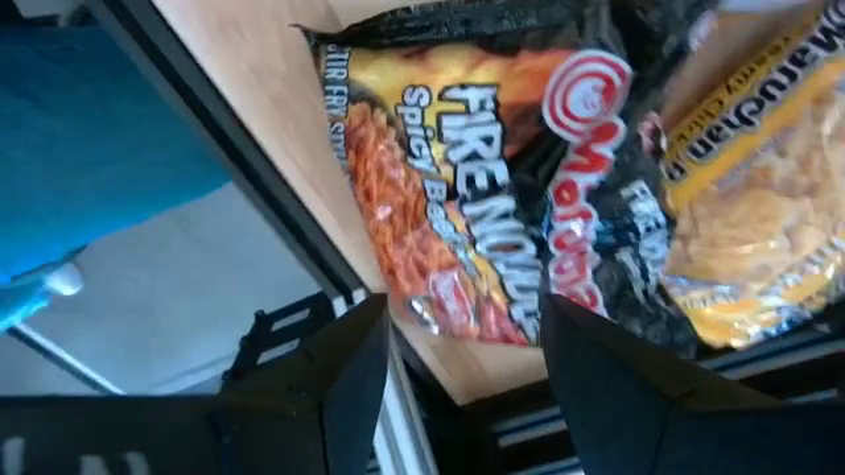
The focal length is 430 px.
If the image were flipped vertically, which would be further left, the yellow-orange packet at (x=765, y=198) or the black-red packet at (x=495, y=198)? the black-red packet
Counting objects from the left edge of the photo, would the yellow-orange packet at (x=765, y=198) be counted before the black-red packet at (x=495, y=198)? no
